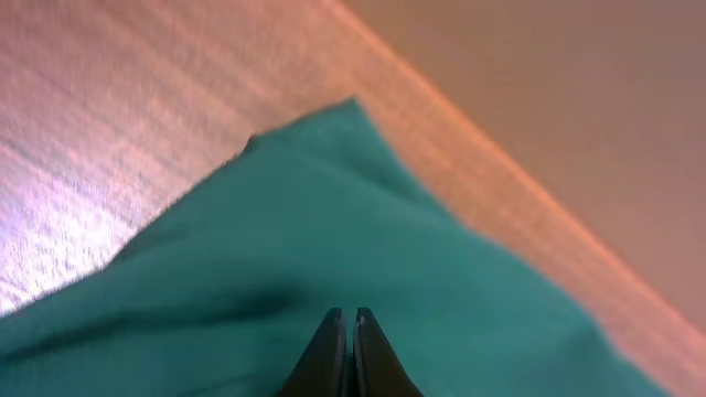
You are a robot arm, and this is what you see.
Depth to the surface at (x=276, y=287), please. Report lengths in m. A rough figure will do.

Roughly 0.14 m.

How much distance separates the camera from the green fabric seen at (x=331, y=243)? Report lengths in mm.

It's about 156 mm away.

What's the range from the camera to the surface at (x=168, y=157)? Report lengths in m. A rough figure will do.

Around 0.16 m.

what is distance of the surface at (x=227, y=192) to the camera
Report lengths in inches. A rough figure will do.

Estimated at 6 in.

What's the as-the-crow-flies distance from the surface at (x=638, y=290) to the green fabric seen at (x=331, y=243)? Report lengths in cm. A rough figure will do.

Just about 26 cm.

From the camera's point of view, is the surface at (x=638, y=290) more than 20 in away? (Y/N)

N

